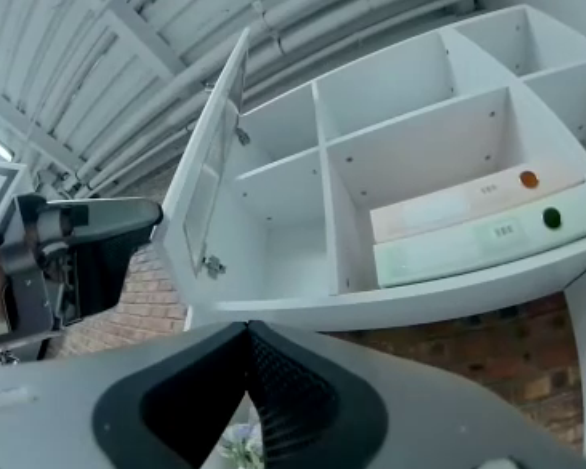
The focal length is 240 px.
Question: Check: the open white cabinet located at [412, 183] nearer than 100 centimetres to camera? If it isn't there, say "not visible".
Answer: Yes.

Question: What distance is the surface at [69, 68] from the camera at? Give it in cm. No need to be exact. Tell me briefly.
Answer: About 119 centimetres.

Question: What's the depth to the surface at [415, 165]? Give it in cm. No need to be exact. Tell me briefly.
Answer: Around 52 centimetres.

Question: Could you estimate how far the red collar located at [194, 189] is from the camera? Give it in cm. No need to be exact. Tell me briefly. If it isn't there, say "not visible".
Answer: not visible

